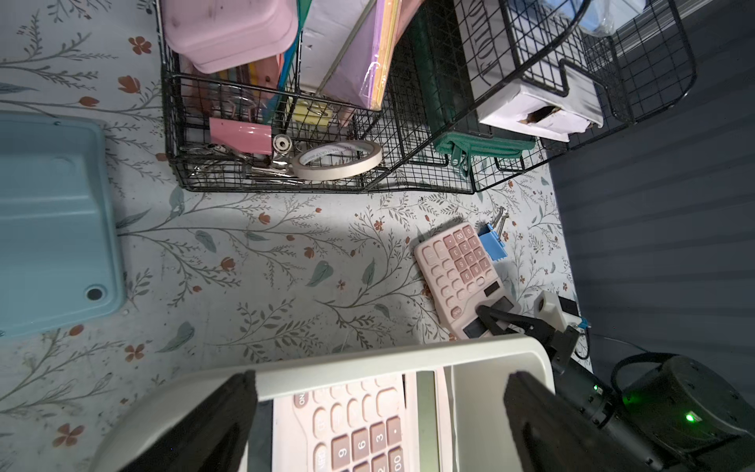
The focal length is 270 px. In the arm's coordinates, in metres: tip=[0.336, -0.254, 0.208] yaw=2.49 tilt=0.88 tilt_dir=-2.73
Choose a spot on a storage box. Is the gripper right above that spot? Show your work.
Storage box: pixel (368, 360)
Where the gripper would land: (329, 365)
Gap right in the image ≈ 0.022 m
Gap up in the image ≈ 0.001 m
Image right, in the arm's axes = (cos(yaw), sin(yaw)) = (cos(2.49), sin(2.49)) = (-0.795, 0.606)
Image up, in the arm's axes = (-sin(yaw), cos(yaw)) = (-0.606, -0.795)
Move = gap right * image right + gap up * image up = 0.022 * (-0.795, 0.606) + 0.001 * (-0.606, -0.795) = (-0.018, 0.013) m
Target = tip + move = (0.336, -0.254) + (-0.018, 0.013) = (0.318, -0.241) m
Length of the move = sqrt((-0.018)^2 + 0.013^2) = 0.022 m
Lined up (within 0.02 m)? 0.022 >= 0.02, so no
